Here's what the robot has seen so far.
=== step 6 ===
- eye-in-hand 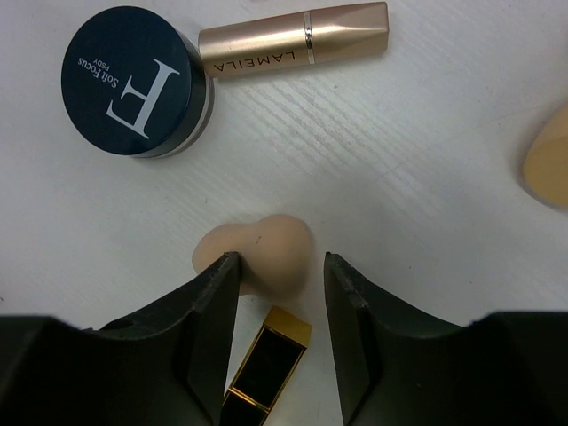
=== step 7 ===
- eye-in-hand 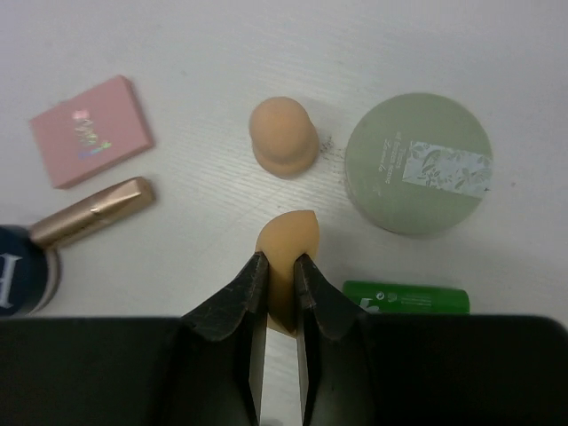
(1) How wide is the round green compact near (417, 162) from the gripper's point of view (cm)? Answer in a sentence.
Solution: It measures about 7.5 cm.
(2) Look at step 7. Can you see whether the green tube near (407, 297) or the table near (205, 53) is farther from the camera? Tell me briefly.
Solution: The table, I'd say.
